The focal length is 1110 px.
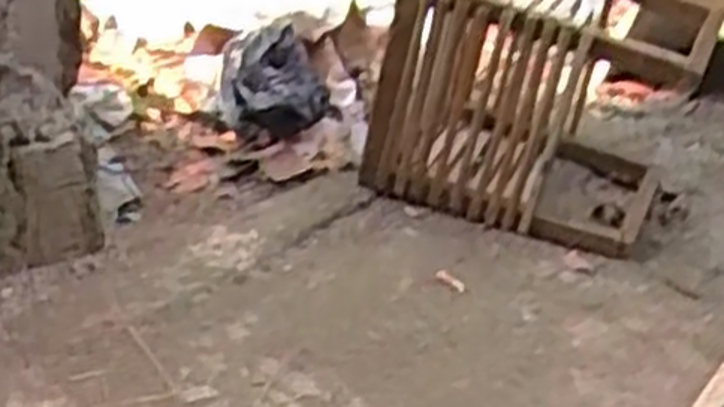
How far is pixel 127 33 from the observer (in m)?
1.796

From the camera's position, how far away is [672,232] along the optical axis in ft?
4.966

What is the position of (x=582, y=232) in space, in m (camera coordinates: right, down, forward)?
(0.285, 0.038, 1.454)

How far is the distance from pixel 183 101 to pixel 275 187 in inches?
9.95

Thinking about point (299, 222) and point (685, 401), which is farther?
point (299, 222)

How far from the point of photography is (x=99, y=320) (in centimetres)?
117.0

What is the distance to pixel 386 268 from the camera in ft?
4.397

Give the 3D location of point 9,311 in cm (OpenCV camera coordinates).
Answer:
(-37.0, 11.4, 115.9)

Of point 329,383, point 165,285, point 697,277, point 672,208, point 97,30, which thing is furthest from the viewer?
point 97,30

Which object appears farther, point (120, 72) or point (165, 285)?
point (120, 72)

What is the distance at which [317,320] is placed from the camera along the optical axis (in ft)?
3.955

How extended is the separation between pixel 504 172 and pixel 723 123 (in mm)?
598

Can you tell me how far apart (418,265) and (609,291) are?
0.236m

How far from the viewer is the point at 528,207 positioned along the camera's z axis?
145.9 centimetres

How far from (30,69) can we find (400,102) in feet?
1.656

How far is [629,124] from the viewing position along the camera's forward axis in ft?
6.061

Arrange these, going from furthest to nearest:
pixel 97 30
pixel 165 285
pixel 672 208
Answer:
pixel 97 30 > pixel 672 208 > pixel 165 285

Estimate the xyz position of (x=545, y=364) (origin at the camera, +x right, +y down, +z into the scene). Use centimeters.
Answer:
(19.9, 17.5, 122.5)

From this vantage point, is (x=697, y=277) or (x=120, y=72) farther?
(x=120, y=72)

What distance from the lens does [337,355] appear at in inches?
45.98

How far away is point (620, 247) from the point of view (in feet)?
4.738

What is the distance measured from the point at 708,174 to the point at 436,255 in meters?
0.579

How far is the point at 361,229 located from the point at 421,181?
0.409 ft
